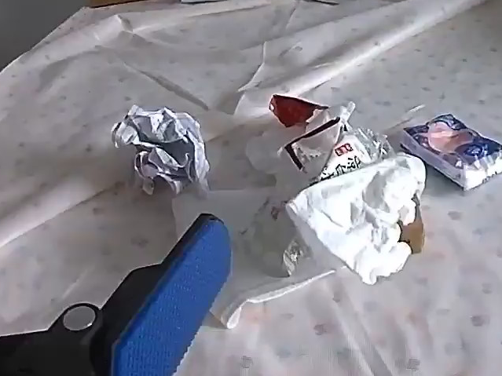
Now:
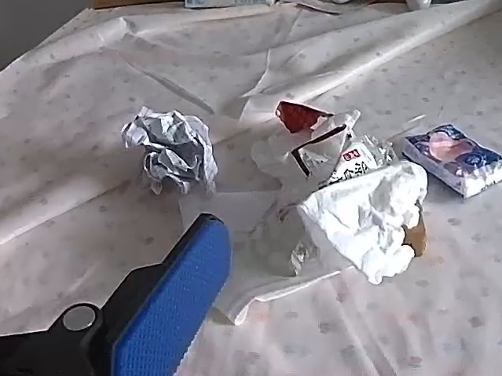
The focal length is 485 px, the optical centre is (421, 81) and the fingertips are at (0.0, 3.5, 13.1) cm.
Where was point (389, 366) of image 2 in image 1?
[386, 369]
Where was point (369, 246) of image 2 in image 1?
[363, 245]
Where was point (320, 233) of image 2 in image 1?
[310, 233]
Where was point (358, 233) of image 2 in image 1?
[351, 231]
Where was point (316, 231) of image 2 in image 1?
[306, 231]
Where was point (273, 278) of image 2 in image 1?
[268, 278]
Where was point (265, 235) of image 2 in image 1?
[259, 234]
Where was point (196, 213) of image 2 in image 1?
[195, 212]
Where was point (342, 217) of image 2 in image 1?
[334, 214]
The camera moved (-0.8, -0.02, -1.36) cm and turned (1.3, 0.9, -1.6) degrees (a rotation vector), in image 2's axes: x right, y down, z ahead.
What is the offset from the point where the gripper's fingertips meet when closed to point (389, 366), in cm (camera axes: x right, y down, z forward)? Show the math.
In image 1: (386, 369)
Lens distortion: too large to triangulate
Depth by eye ≈ 22.9 cm
Right of the camera ≈ -1.7 cm
Down from the camera ≈ 15.4 cm
Offset = (right, down, depth) - fingertips = (-1.7, 15.4, 22.9) - (0.0, 3.5, 13.1) = (-1.7, 11.9, 9.8) cm
Would closing now pinch that exact spot? no
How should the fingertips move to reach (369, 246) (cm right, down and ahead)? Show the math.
In image 1: (363, 245)
Lens distortion: small
With the camera's turn undone = (363, 245) rotated by (-1.3, -0.9, 1.6) degrees = (350, 256)
Shift in x = 350 - 369 = -19 px
Pixels from centre = 350 - 421 = -71 px
Depth = (focal length · move right - pixels from centre · move ahead) / shift = (485 · (-0.8) - (-71) · (-1.36)) / (-19) = (-388 - 96.56) / (-19) = -484.56 / (-19) = 25.5 cm
Right of the camera ≈ -2.9 cm
Down from the camera ≈ 9.1 cm
Offset = (right, down, depth) - fingertips = (-2.9, 9.1, 25.5) - (0.0, 3.5, 13.1) = (-2.9, 5.6, 12.4) cm
Would closing now pinch that exact spot? no
